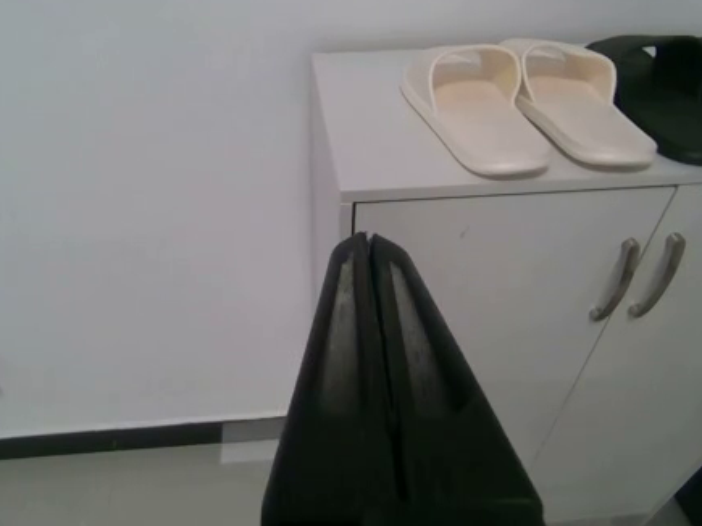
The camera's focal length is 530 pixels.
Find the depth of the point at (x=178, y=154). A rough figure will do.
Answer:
About 605mm.
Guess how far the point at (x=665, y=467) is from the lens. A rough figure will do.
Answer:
About 701mm.
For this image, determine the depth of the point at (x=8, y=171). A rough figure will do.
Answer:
About 583mm.
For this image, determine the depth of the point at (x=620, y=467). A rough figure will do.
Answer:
About 688mm.
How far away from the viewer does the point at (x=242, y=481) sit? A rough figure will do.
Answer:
About 930mm.
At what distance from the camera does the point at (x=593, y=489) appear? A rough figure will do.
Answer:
About 730mm.
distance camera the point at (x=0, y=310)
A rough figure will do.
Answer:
About 708mm.
